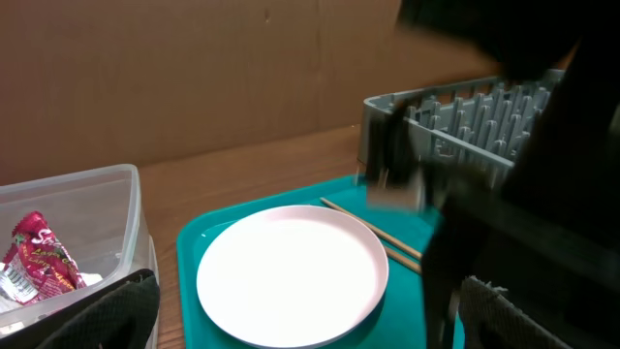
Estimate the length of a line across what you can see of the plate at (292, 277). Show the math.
True size ≈ 17.9 cm
Edges: (197, 276), (387, 276)
Size in pixels = 387 − 197 = 190 px
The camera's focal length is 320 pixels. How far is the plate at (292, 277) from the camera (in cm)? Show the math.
Distance from the camera = focal length × true size / size in pixels = 320 × 17.9 / 190 = 30.1 cm
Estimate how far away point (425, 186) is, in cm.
15.8
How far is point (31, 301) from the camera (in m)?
0.25
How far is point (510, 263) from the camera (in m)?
0.11
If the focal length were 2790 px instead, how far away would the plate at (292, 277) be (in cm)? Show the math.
Distance from the camera = focal length × true size / size in pixels = 2790 × 17.9 / 190 = 262.8 cm
